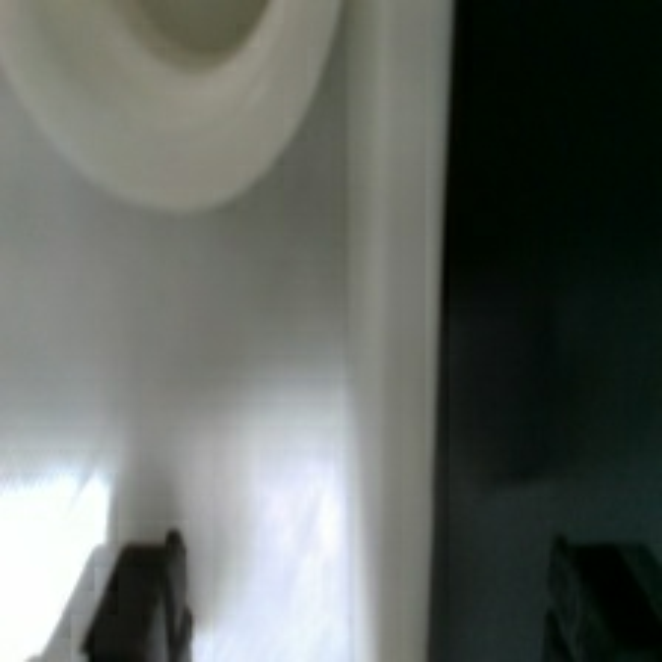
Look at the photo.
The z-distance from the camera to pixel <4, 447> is 8.9 cm.
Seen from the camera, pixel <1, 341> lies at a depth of 8.5 cm.
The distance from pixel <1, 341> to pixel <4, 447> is 1.2 cm.
